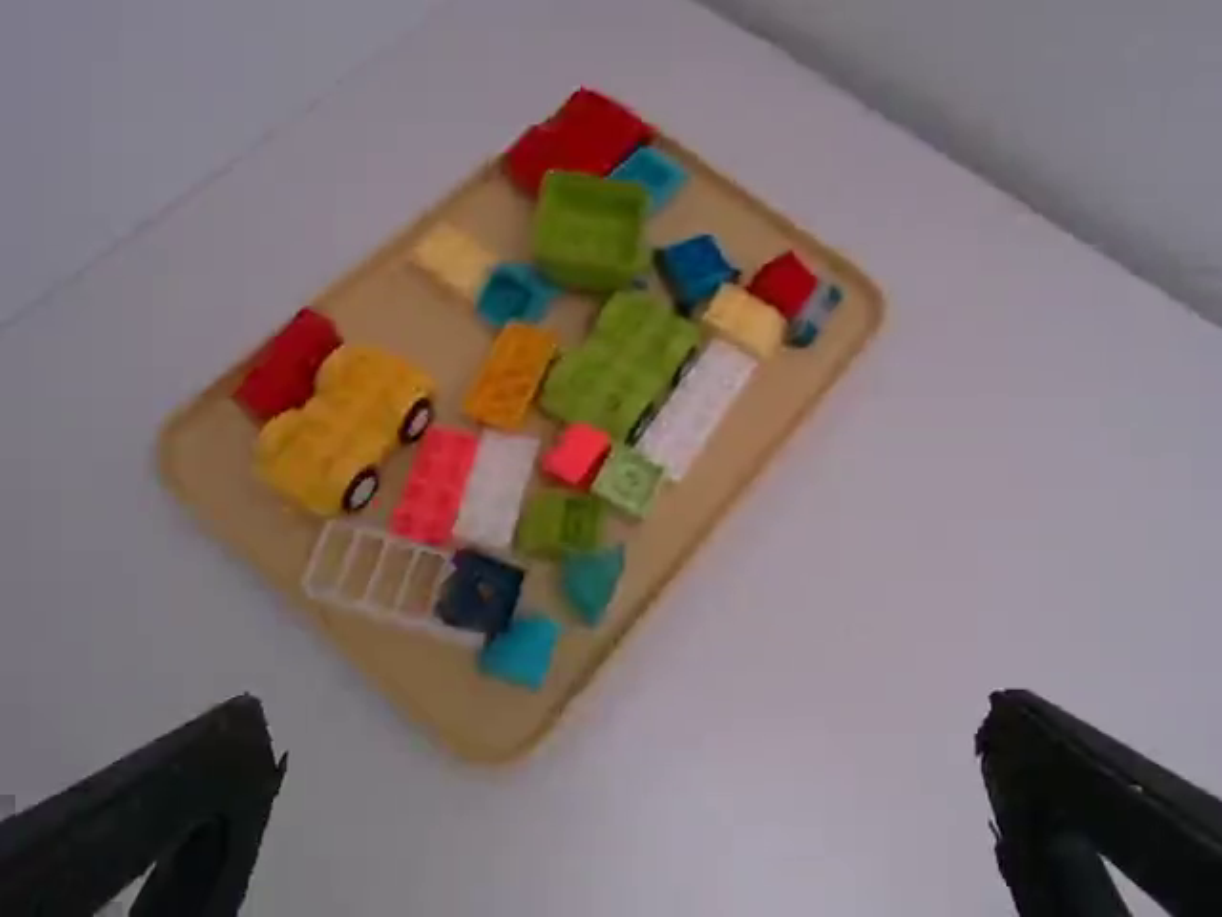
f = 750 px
I'm curious how long the pale yellow block at (745, 319) is. Report lengths in cm.
5.0 centimetres.
To grasp the red block at (277, 383), what opening width is needed, in cm?
3.4 centimetres.
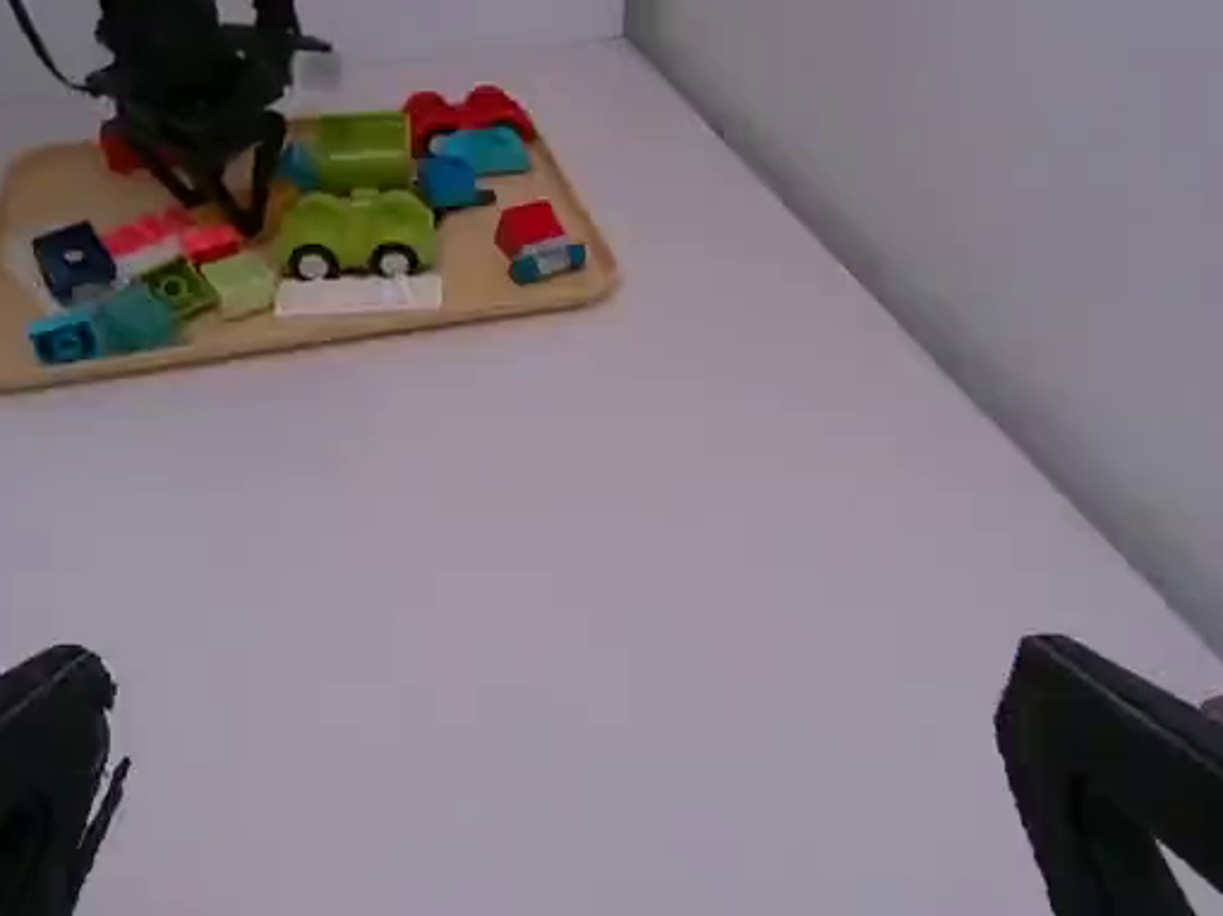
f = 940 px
I'm curious how long the green car at (372, 231) is. Report lengths in cm.
9.8 centimetres.
To grasp the block at (241, 279), what opening width is needed, in cm?
3.3 centimetres.
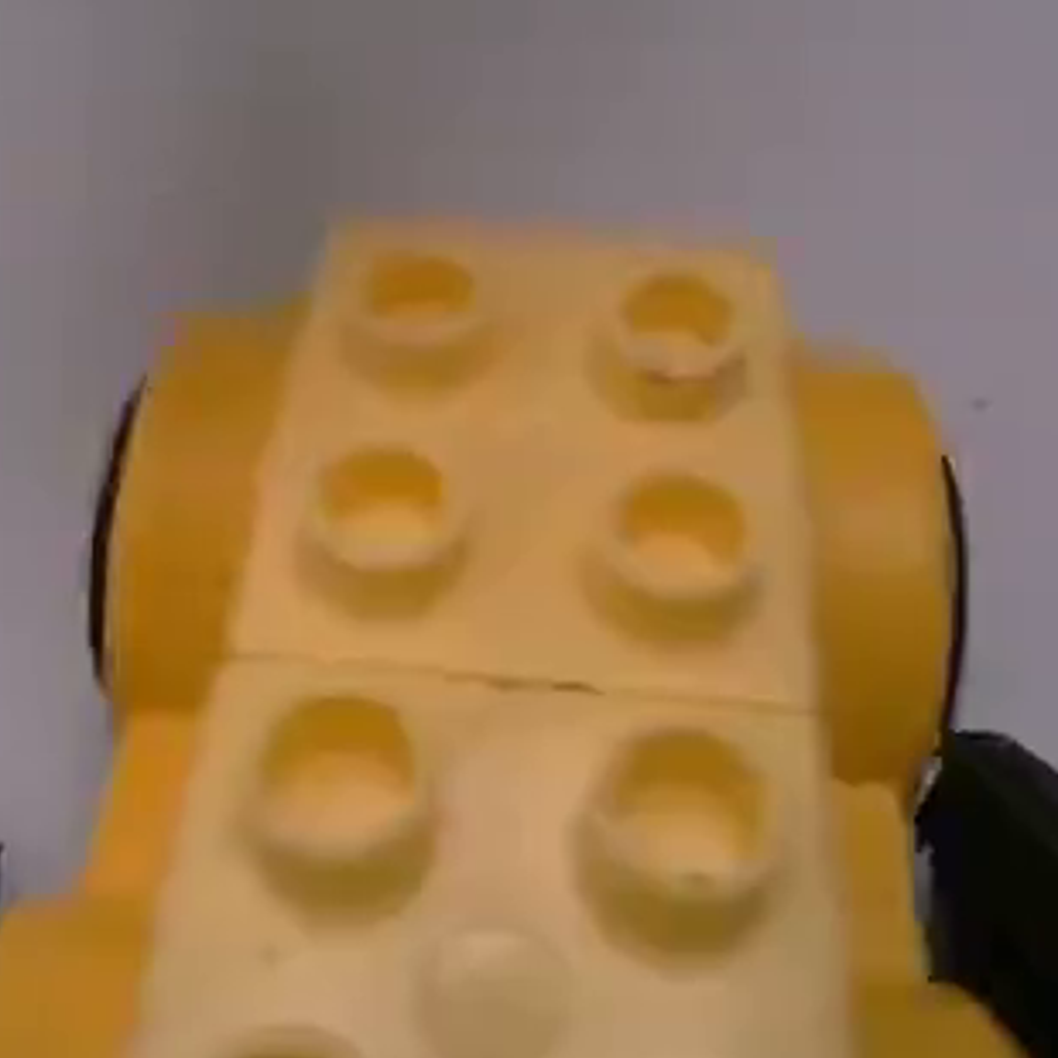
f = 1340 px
To grasp the yellow top block at (532, 470), what opening width is needed, in cm?
3.1 centimetres.
